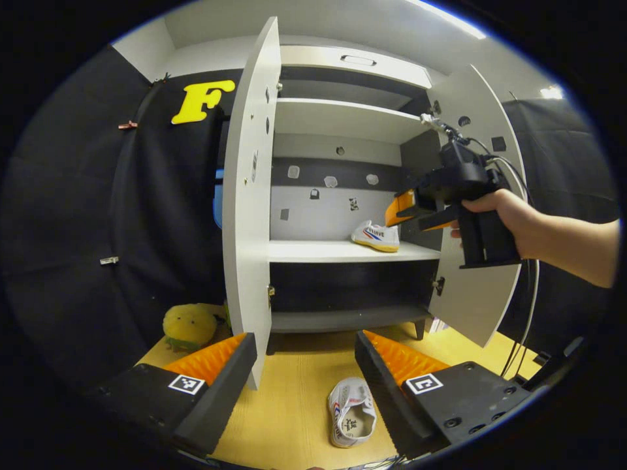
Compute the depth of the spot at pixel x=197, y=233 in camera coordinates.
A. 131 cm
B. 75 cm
B. 75 cm
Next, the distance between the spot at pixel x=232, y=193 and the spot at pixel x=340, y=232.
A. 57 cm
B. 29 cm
A. 57 cm
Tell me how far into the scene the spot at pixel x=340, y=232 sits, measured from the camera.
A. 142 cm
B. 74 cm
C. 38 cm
B. 74 cm
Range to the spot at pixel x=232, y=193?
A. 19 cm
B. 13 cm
A. 19 cm
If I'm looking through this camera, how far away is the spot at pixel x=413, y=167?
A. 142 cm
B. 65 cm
B. 65 cm
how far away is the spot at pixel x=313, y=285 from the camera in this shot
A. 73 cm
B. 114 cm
A. 73 cm
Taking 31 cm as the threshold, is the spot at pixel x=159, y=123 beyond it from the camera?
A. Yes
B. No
A. Yes
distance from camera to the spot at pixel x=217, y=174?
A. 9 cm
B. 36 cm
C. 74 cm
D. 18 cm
C. 74 cm
